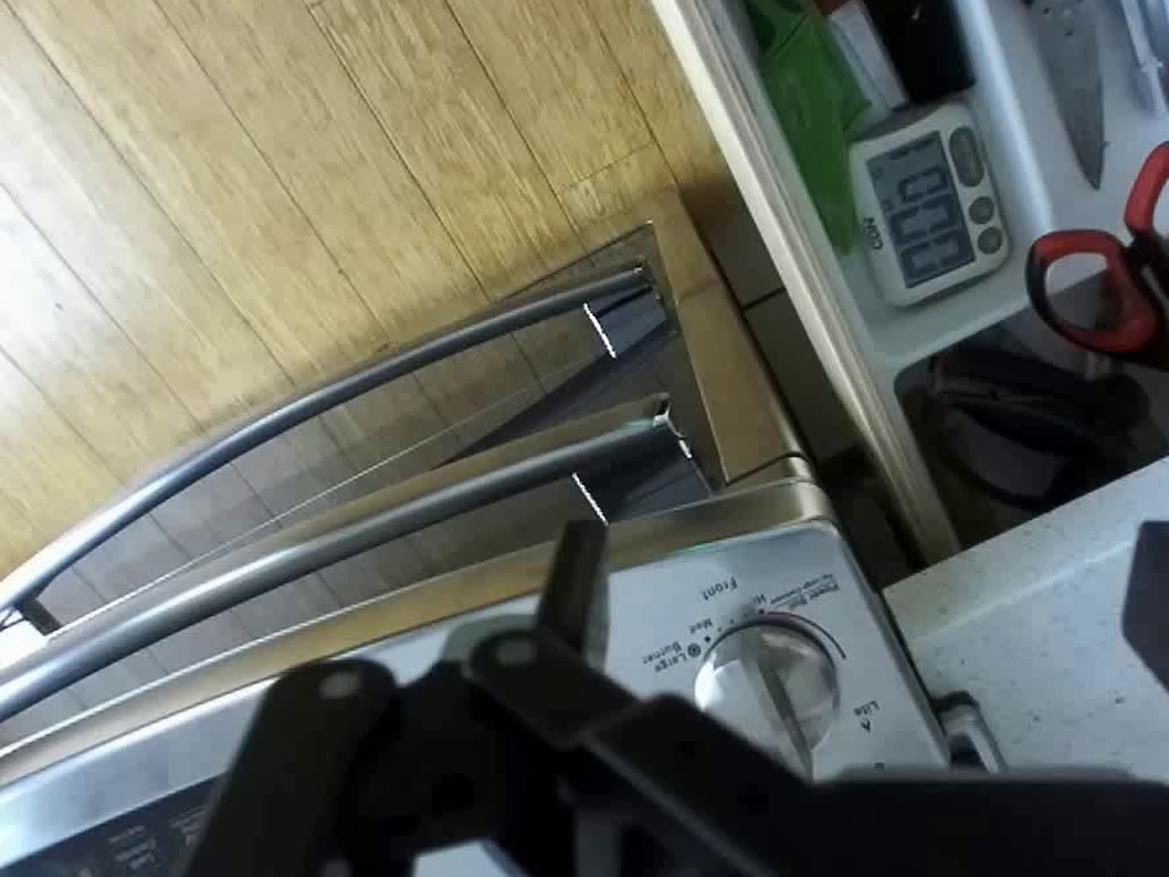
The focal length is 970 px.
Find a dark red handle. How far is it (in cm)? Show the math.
Location: (1127, 339)
Endpoints: (1081, 347), (1109, 234)
Size in pixels = √((1109 - 1081)² + (347 - 234)²) = 116 px
Real size ≈ 5.3 cm
Distance = focal length × real size / size in pixels = 970 × 5.3 / 116 = 44.3 cm
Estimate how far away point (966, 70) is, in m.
0.40
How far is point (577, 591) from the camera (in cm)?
13.0
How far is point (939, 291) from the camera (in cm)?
44.8
